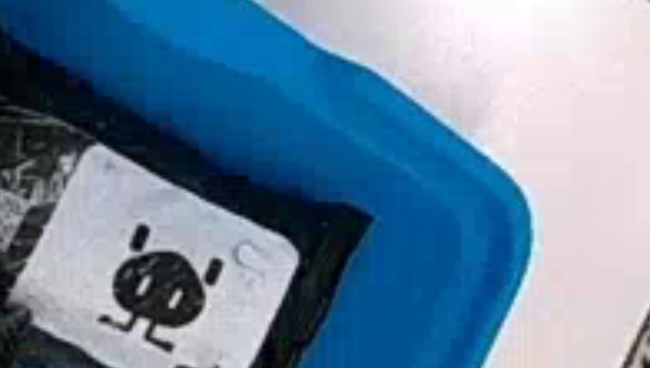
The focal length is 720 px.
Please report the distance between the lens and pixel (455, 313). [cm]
20.9 centimetres
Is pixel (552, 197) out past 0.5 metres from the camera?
no
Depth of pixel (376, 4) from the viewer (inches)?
9.8 inches
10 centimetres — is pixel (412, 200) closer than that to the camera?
no
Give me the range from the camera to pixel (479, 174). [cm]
21.2 centimetres
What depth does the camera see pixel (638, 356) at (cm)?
168.6 centimetres
